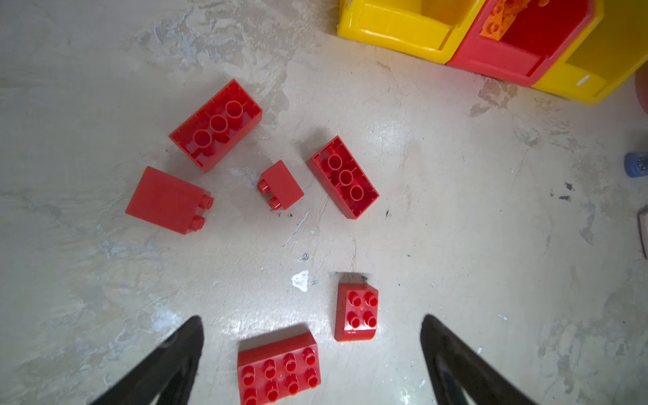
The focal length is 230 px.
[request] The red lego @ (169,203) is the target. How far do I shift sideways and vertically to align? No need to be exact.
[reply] About 9 centimeters left and 1 centimeter up.
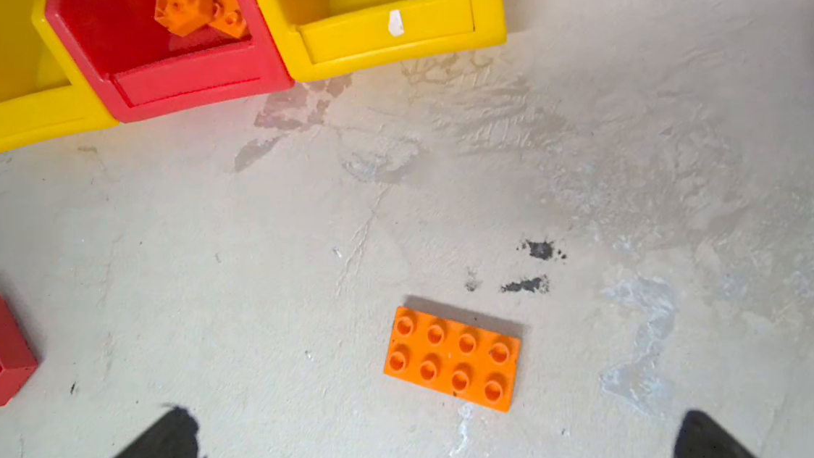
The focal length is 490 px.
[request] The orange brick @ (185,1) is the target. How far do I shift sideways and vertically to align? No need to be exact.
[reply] About 15 centimeters left and 4 centimeters up.
